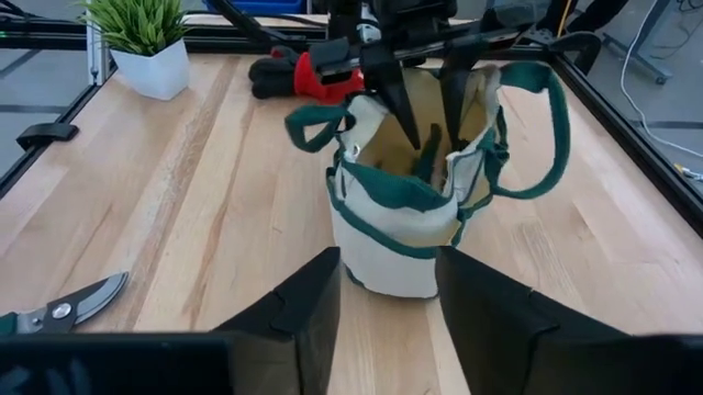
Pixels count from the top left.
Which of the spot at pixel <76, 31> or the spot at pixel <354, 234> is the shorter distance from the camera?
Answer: The spot at pixel <354, 234> is nearer.
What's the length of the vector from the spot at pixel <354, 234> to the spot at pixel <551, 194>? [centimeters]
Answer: Estimated: 26.9 cm.
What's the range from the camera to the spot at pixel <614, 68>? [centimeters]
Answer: 260.8 cm.
